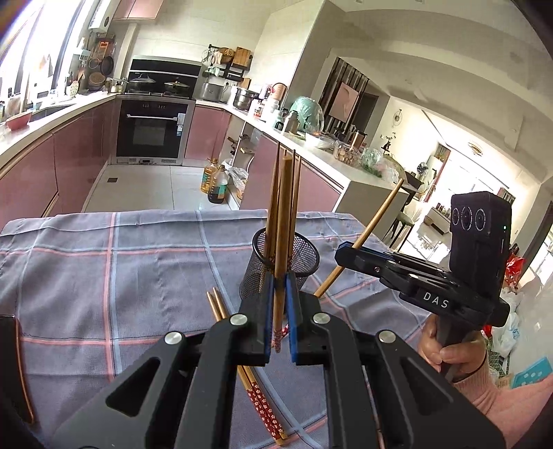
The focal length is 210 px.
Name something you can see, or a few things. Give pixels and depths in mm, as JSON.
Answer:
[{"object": "plaid cloth", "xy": [103, 262], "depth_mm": 235}]

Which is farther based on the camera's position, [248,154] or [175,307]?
[248,154]

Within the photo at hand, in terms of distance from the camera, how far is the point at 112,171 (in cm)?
168.3

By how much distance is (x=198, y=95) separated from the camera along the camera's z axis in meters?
2.067

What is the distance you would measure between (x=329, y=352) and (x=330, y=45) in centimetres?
225.9

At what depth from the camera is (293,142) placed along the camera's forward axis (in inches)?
41.30

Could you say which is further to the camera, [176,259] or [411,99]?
[411,99]

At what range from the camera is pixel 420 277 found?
0.132 metres

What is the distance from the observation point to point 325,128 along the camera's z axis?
3522 millimetres

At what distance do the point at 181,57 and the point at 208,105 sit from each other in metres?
0.902

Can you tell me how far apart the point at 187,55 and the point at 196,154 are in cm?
135.1

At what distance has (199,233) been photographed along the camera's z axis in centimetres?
36.9

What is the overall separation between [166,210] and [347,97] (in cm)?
393.1

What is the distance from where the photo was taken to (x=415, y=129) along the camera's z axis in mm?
4442

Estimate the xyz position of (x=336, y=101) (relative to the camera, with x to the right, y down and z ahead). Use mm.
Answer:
(1015, -2150, 3195)

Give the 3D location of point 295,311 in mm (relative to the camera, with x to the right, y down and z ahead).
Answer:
(7, 38, 86)

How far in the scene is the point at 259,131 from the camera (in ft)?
4.797

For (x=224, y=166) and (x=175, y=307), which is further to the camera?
(x=224, y=166)
